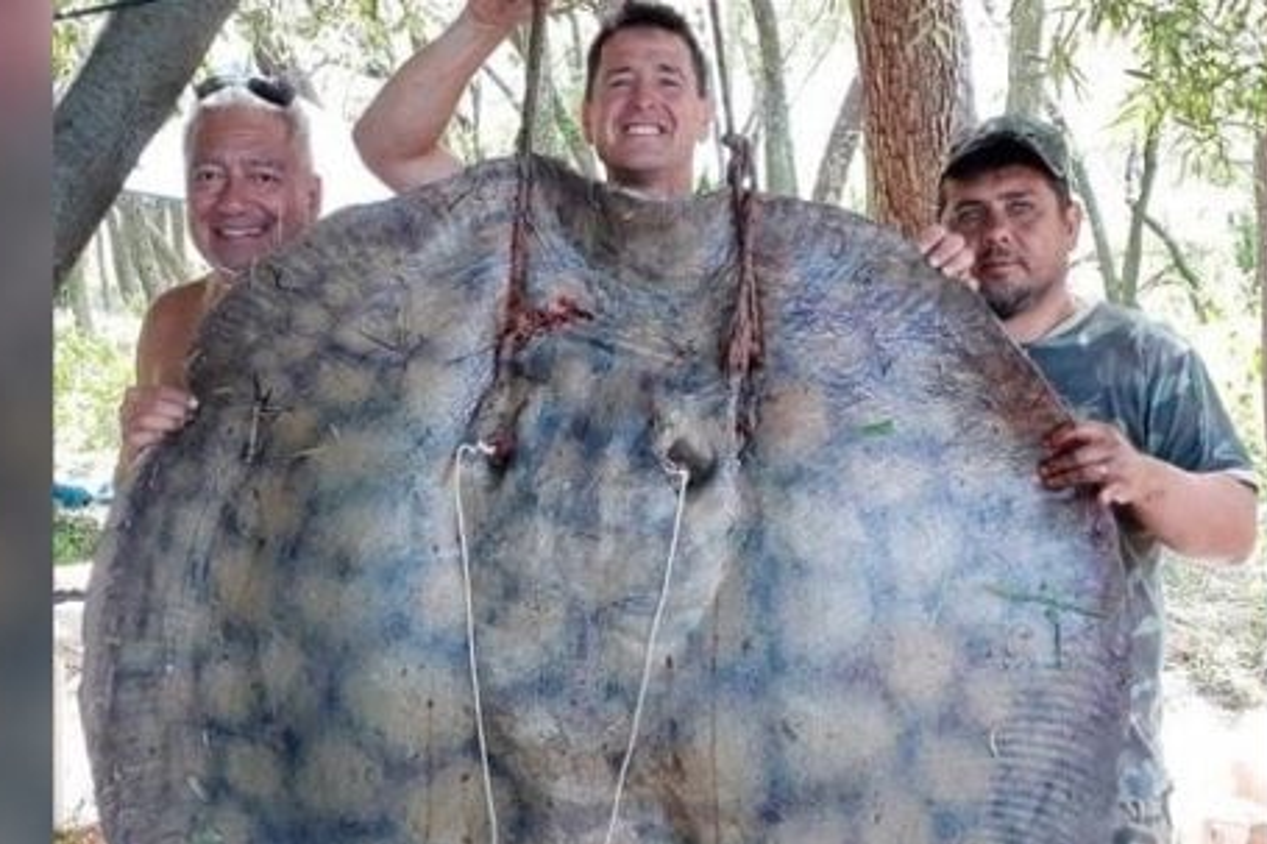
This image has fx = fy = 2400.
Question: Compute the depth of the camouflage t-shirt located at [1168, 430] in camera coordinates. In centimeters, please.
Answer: roughly 352.6 cm

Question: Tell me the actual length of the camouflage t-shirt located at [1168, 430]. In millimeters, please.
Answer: roughly 745 mm

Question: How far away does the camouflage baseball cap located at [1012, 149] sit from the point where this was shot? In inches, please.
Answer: roughly 143.4 in

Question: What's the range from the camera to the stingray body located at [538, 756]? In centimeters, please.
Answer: roughly 279.7 cm

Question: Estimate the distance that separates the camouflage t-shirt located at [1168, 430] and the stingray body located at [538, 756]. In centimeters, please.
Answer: roughly 122.6 cm

